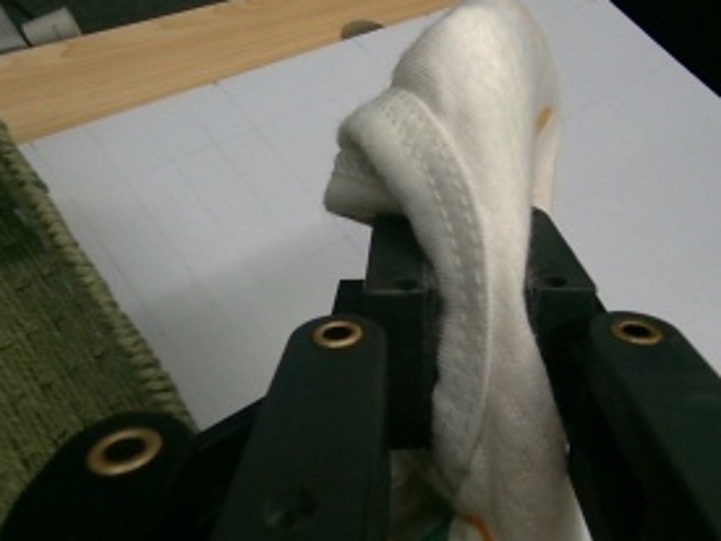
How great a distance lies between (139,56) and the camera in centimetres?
43.8

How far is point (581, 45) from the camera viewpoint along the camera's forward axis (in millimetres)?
507

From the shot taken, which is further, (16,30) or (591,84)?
(16,30)

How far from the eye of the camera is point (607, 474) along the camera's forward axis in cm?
7.0

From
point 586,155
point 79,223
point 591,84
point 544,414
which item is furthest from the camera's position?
point 591,84

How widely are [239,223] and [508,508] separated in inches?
11.50

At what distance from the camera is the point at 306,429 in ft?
0.204

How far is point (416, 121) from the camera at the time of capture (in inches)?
3.62

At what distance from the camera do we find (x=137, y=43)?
0.446 m

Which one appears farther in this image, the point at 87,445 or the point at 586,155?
the point at 586,155

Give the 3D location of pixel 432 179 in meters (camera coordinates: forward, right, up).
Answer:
(0.090, 0.012, 0.015)

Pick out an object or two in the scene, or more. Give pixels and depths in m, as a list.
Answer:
- cloth [479,273]: 0.086 m

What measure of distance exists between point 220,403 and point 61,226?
0.416 ft

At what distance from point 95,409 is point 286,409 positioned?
0.247 meters

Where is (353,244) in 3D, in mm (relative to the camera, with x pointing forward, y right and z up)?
(355, -3, 16)

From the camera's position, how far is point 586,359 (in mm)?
74

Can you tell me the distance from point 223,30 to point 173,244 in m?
0.219

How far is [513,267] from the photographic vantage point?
0.294 ft
